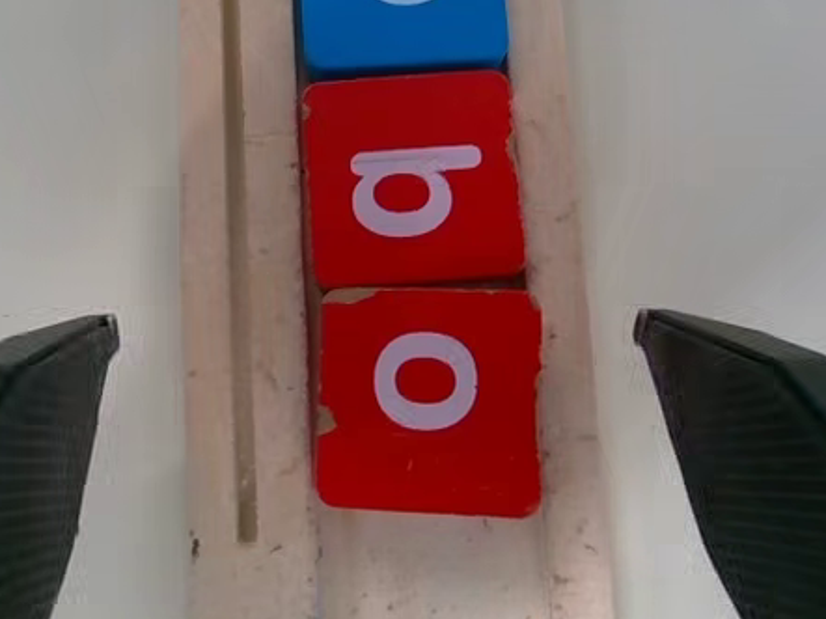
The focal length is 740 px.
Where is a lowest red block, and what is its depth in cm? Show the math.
Location: (427, 370)
Edges: (427, 511), (432, 289)
Apparent span = √((432 − 427)² + (511 − 289)²) = 222 px
Real span ≈ 3.0 cm
Depth = focal length × real span / apparent span = 740 × 3.0 / 222 = 10.0 cm
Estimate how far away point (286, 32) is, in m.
0.116
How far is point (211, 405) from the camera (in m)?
0.108
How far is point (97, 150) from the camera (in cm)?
12.4
